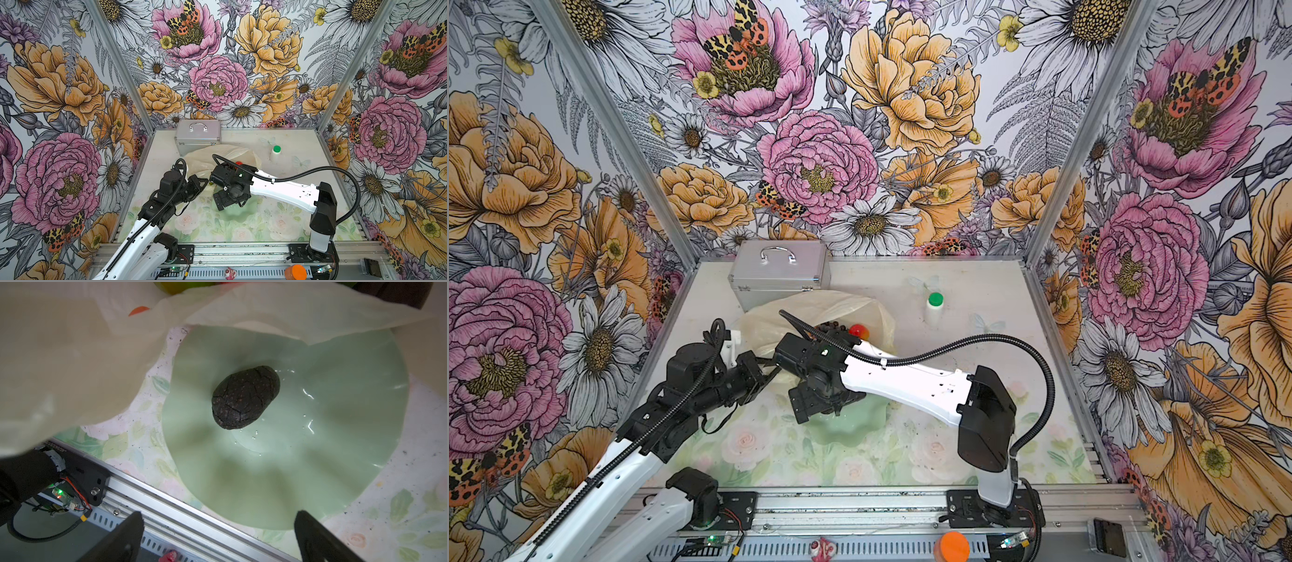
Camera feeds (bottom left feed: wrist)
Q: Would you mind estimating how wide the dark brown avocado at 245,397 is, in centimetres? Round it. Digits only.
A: 5
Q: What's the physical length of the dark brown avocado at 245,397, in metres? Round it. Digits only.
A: 0.08
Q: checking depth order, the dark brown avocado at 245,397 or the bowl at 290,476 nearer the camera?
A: dark brown avocado
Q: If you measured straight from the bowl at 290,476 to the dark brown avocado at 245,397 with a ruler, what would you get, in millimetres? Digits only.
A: 121
